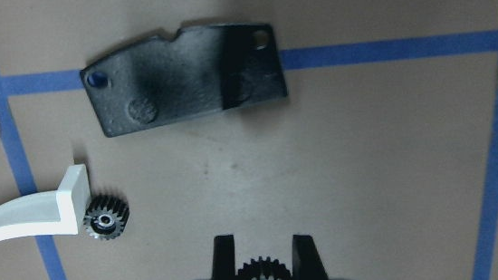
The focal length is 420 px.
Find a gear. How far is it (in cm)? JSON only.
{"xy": [108, 212], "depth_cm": 21.2}
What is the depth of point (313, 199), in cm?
22.2
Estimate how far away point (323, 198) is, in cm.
22.2
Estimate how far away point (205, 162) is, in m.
0.214
